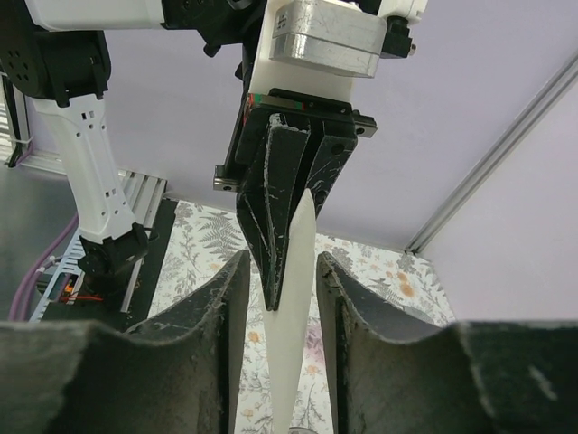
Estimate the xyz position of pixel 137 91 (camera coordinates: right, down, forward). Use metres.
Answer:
(-0.299, -0.253, 0.702)

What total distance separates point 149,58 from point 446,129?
0.647m

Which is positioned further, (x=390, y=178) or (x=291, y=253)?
(x=390, y=178)

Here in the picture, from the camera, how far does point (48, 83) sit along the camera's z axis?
37.9 centimetres

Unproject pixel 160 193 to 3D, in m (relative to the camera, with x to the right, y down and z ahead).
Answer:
(-0.293, -0.058, 0.814)

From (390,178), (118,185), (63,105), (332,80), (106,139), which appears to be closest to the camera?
(332,80)

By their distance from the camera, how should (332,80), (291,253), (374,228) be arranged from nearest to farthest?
(332,80) < (291,253) < (374,228)

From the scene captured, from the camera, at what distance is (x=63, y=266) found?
0.604m

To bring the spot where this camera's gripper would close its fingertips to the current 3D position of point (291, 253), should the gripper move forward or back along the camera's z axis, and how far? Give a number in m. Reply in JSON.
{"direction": "forward", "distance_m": 0.066}

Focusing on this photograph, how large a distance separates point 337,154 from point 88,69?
0.356 m

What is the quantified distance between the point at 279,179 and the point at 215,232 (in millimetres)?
610

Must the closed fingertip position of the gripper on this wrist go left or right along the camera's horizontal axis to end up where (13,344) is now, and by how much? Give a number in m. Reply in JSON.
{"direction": "left", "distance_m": 0.024}

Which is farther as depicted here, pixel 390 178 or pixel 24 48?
pixel 390 178

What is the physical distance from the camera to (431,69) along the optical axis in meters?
0.706

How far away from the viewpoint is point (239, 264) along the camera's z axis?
0.421 ft

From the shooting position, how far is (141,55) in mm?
656

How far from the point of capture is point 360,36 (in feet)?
0.472

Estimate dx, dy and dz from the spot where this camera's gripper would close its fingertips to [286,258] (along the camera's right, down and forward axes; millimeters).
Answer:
(2, 7, 71)

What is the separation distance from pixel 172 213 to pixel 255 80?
2.131 feet

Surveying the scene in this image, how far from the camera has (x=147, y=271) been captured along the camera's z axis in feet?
2.161

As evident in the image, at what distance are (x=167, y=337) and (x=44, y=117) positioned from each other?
455mm

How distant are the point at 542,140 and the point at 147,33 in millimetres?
821

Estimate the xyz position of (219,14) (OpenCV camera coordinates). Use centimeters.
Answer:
(-4.9, -14.6, 25.1)

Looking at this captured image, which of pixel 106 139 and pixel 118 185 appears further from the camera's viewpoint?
pixel 118 185

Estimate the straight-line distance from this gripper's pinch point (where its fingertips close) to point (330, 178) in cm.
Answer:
7.8

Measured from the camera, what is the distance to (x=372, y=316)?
81 mm

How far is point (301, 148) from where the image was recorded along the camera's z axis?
192 millimetres
